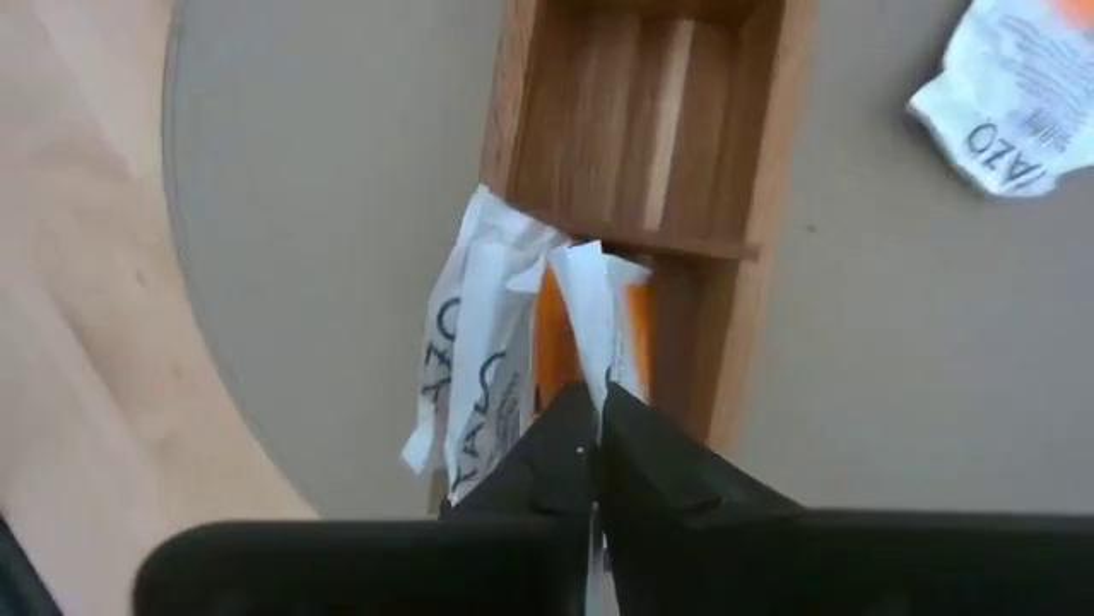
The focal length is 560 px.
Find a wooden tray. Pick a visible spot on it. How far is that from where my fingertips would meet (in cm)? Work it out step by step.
Where the fingertips would meet: pixel (596, 405), depth ≈ 10.9 cm
Wooden tray: pixel (643, 108), depth ≈ 18.2 cm
Forward = object depth - fingertip depth = 18.2 - 10.9 = 7.3 cm
Right of the fingertips ≈ 2.3 cm
Down from the fingertips ≈ -8.5 cm
Total distance = √(forward² + right² + down²) = √(7.3² + 2.3² + (-8.5)²) = 11.4 cm
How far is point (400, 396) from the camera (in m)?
0.193
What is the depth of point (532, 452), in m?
0.074
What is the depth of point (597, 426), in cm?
8.6
